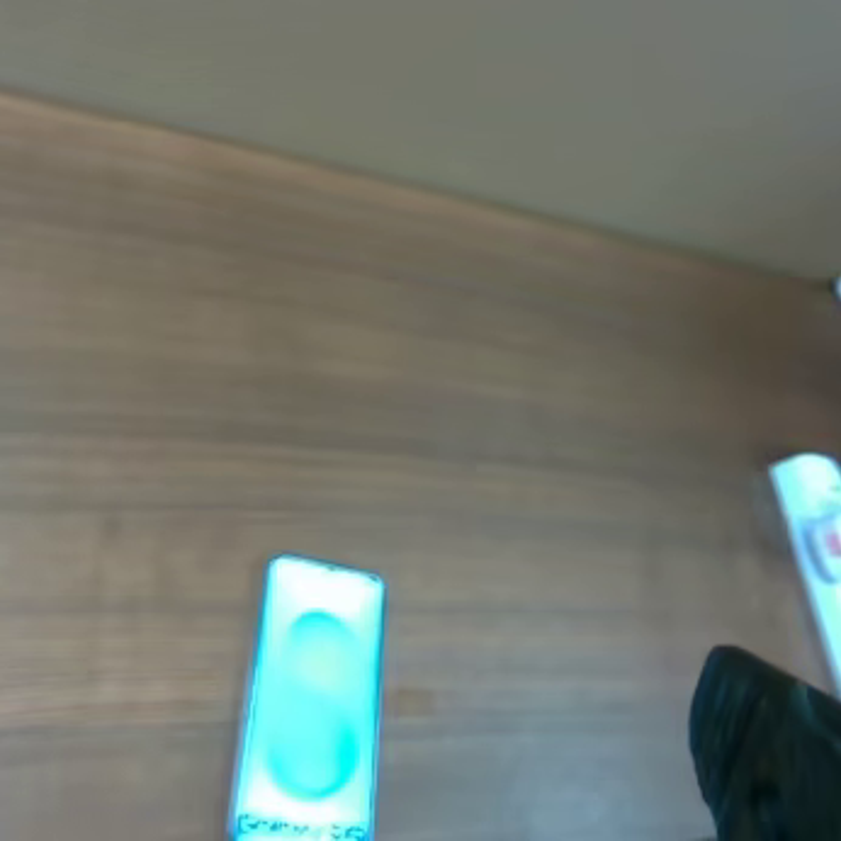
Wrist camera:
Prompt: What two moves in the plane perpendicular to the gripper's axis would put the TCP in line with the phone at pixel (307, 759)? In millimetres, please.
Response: left: 7 millimetres, then down: 262 millimetres

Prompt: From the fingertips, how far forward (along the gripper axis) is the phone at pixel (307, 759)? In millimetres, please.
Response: 206 millimetres

